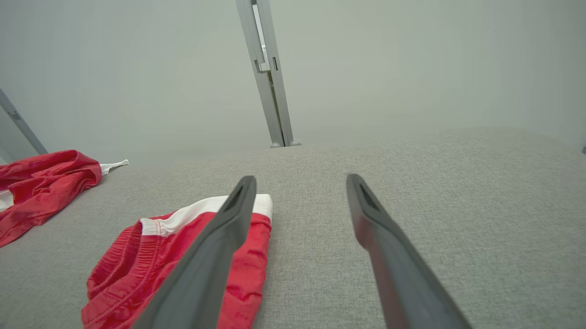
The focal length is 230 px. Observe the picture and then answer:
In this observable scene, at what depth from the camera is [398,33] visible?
560 mm

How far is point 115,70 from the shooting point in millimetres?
686

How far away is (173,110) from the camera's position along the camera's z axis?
2.425 feet

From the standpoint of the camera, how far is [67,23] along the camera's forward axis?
2.040 ft

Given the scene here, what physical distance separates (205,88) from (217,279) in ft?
2.365

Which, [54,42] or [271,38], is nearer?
[271,38]

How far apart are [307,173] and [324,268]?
0.156 m

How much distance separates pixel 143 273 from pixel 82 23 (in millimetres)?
815

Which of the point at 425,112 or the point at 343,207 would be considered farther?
the point at 425,112

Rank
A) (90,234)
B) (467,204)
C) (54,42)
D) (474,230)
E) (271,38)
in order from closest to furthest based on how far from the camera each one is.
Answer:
(474,230) < (467,204) < (90,234) < (271,38) < (54,42)

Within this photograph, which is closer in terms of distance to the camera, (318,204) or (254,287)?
(254,287)

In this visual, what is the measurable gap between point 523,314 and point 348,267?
0.128m

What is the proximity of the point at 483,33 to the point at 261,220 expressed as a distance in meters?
0.700

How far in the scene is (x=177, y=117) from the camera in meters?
0.751

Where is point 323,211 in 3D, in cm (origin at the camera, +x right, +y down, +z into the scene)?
(3.6, 5.6, 26.8)

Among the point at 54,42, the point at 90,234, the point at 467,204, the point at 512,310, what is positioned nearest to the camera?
the point at 512,310

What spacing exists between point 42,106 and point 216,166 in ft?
2.898

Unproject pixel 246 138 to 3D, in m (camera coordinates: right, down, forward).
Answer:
(-0.155, -0.086, 0.768)

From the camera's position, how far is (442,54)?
573mm

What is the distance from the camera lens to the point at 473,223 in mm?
224

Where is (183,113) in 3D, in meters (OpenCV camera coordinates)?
(-0.361, -0.167, 0.743)

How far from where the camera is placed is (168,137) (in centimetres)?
79.9

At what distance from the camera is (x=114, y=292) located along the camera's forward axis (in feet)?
0.564
